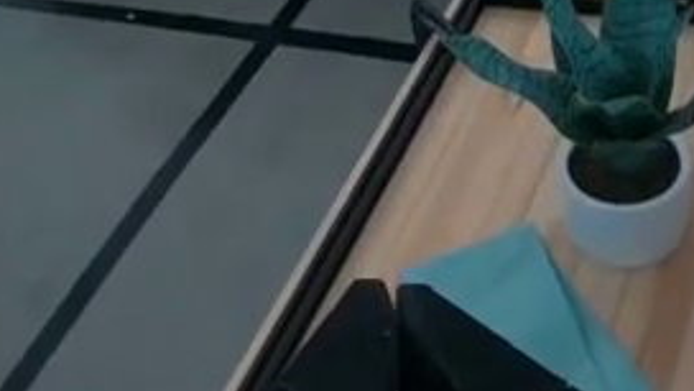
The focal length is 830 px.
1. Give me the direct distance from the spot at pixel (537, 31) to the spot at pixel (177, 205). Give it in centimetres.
134.1 cm
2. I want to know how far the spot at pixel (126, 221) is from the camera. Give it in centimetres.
204.1 cm
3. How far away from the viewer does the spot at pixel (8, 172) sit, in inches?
89.4 in
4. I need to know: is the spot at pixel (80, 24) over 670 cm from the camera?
no
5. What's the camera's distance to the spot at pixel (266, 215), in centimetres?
194.5 cm
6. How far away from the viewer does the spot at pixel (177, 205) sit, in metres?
2.034 m
